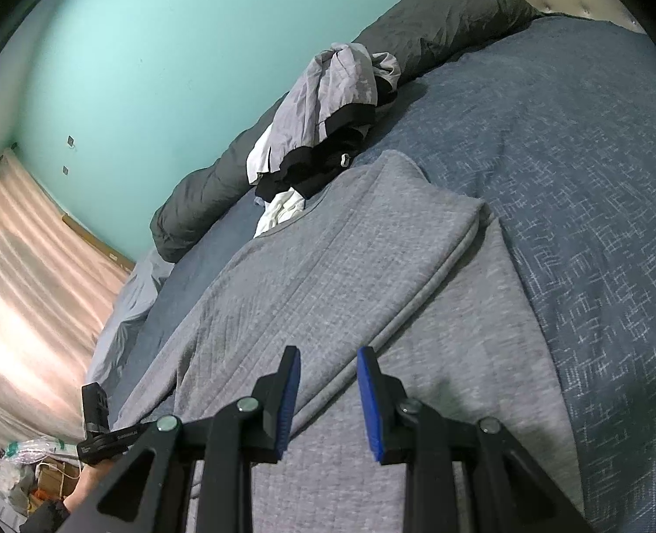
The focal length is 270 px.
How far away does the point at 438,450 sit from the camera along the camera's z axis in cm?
5.5

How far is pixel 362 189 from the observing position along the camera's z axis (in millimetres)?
325

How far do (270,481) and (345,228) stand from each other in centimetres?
27.4

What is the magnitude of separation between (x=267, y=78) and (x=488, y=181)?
3.534ft

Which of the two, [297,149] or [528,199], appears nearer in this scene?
[528,199]

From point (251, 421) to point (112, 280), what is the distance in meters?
2.137

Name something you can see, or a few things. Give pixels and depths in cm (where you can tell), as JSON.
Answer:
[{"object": "dark rolled duvet", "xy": [438, 25]}, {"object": "sweater", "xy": [329, 270], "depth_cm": 28.4}]

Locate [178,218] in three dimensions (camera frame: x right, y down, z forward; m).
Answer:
(-0.645, -0.220, 1.020)

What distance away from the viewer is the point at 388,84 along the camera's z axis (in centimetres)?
46.8

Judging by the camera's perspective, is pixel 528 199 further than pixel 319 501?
Yes

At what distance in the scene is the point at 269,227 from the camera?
52.0 centimetres

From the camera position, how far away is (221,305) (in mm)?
434

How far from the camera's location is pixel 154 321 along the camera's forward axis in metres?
0.837

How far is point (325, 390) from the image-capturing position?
184 mm

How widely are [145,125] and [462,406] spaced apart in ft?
5.276

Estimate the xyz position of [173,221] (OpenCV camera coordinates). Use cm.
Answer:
(-67.9, -20.7, 103.4)

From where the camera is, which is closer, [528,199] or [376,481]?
[376,481]

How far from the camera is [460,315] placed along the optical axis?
0.523 ft
